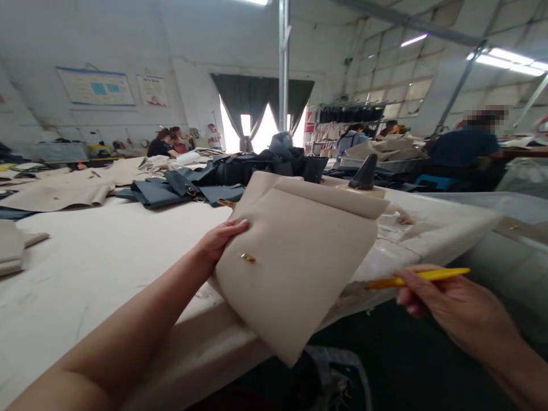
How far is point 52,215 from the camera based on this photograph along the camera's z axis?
62.0cm

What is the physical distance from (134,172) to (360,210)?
131.7cm

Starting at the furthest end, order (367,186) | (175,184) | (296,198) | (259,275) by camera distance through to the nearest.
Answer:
(175,184)
(367,186)
(296,198)
(259,275)

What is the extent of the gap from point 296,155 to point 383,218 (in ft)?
1.775

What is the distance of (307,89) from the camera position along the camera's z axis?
27.530ft

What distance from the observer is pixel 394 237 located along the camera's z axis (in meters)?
0.518

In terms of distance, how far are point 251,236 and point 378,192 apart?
1.641 ft

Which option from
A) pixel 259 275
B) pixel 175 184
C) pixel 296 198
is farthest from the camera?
pixel 175 184

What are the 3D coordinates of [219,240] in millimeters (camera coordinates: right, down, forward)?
(-93, 77, 293)

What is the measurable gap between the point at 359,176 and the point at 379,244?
27.9 centimetres

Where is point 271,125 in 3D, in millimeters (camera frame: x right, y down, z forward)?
(-139, -4067, 7068)

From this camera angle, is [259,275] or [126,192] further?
[126,192]

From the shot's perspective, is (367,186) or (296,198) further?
(367,186)

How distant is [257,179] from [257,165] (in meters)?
0.407

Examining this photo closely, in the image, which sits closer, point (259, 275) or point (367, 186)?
point (259, 275)

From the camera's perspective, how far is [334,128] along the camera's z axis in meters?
5.702

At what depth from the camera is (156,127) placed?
533.3 cm

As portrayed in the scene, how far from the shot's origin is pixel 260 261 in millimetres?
263

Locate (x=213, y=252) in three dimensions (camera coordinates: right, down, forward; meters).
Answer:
(-0.102, 0.105, 0.291)

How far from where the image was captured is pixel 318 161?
0.990 meters

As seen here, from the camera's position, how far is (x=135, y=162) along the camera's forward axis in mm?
1266

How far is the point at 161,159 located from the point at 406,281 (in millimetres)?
2414

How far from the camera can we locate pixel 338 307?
0.329 m
